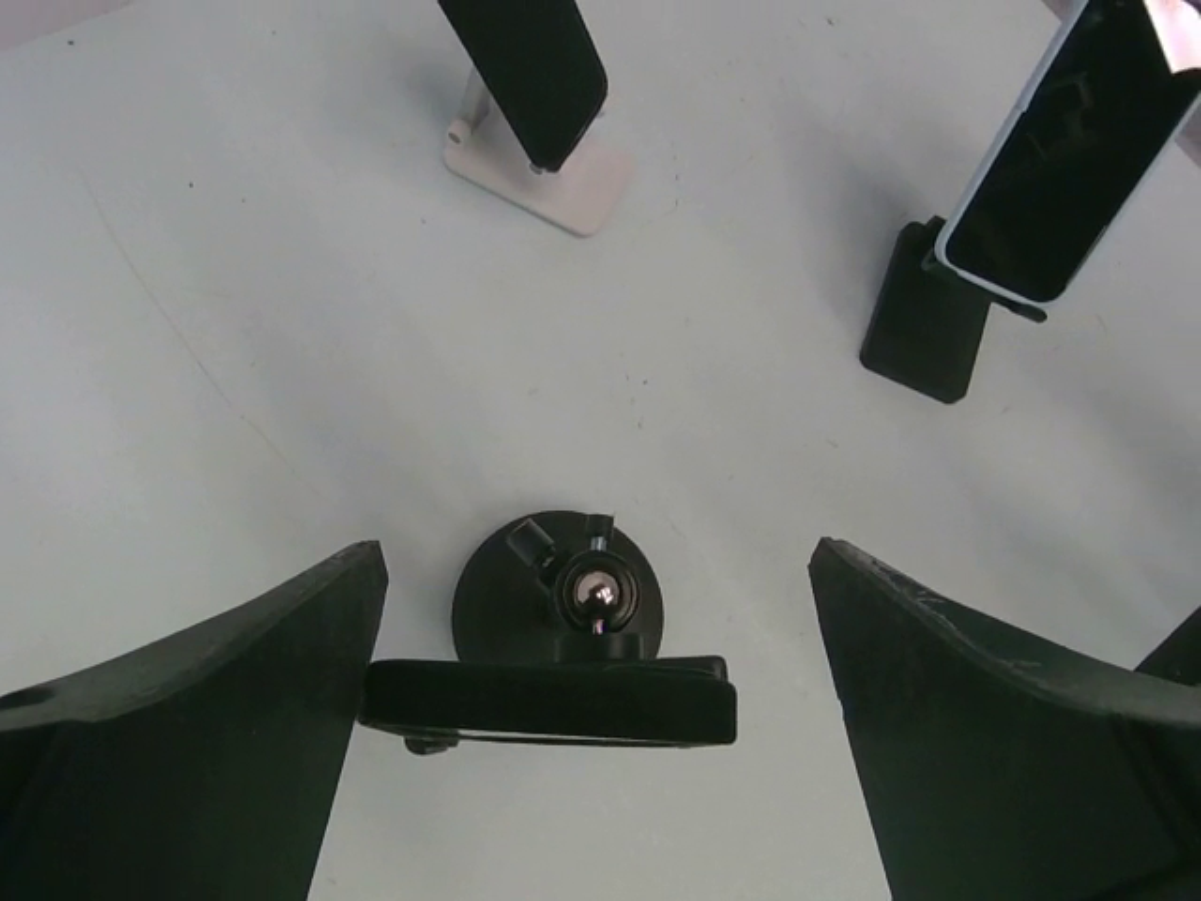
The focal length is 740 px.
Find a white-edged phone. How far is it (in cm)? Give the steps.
Pixel: (1111, 92)
Edge pixels: (1018, 102), (1143, 175)
Apparent size = sqrt((1143 - 1018)**2 + (175 - 102)**2) = 145 px
Physical size ~ 7.2 cm
Distance = focal length * physical size / apparent size = 740 * 7.2 / 145 = 36.7 cm
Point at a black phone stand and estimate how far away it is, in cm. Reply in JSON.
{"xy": [924, 338], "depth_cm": 46.5}
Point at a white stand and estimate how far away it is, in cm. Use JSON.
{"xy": [577, 196], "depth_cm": 46.6}
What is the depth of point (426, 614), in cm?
39.5
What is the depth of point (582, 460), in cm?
42.8
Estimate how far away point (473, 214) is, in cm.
46.1
